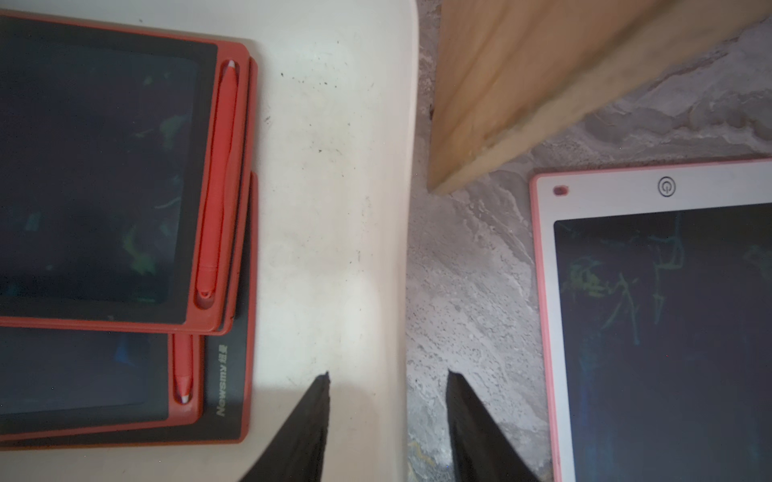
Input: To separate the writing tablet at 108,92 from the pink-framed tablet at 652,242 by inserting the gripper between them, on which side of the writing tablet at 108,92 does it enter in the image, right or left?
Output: right
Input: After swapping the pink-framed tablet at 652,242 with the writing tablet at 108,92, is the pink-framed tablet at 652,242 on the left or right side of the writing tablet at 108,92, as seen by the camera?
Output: left
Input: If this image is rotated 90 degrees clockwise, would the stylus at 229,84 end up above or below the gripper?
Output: above
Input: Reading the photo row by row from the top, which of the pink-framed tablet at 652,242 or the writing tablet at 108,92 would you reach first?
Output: the writing tablet
